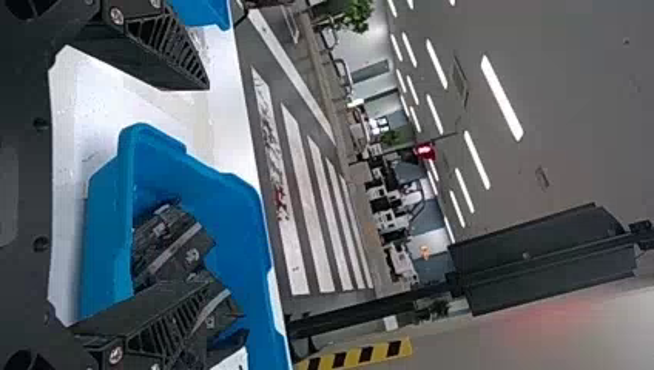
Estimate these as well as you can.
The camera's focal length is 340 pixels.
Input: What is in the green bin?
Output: The bin is blue; it holds dark, blackish items.
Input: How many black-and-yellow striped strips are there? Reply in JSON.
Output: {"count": 1}
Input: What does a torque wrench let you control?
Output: How tightly a fastener is turned.
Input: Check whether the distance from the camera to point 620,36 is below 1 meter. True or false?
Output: false
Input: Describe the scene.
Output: The view is turned sideways and shows a large indoor space with rows of bright ceiling lights and broad white stripes on a dark floor. Close to the camera, black gripper fingers reach over a white surface with a blue container of dark items. Equipment and some green plants are visible in the background.
